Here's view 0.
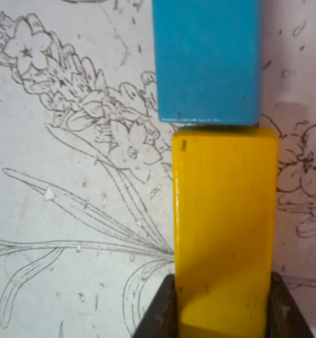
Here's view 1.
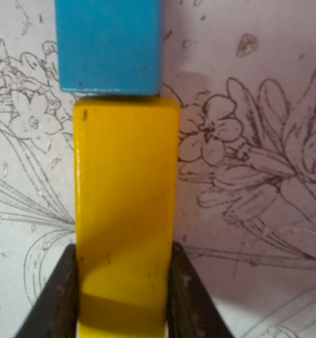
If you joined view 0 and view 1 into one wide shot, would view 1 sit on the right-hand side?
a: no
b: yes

b

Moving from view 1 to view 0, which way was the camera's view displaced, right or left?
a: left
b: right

a

